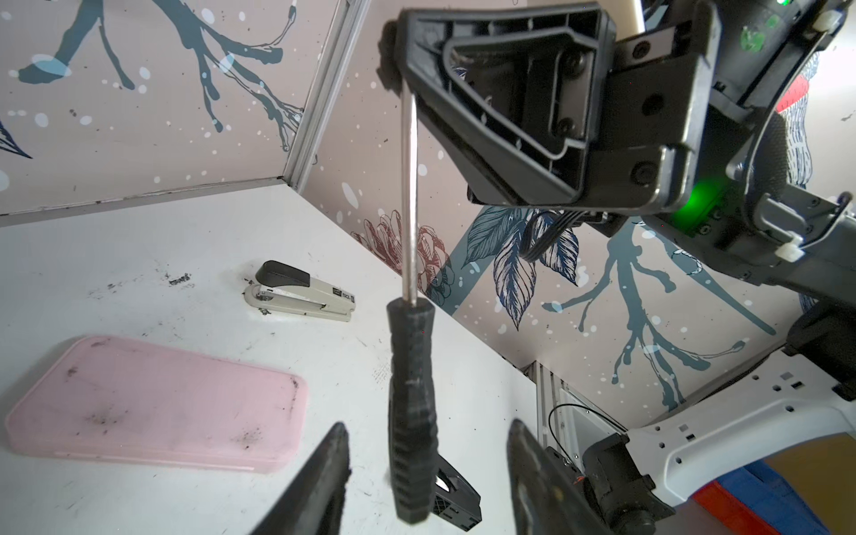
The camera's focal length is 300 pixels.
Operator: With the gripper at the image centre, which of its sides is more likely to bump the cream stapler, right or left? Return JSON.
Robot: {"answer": "left"}
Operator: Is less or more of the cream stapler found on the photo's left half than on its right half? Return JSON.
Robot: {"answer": "more"}
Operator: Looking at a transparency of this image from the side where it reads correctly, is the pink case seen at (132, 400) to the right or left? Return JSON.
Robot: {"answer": "left"}
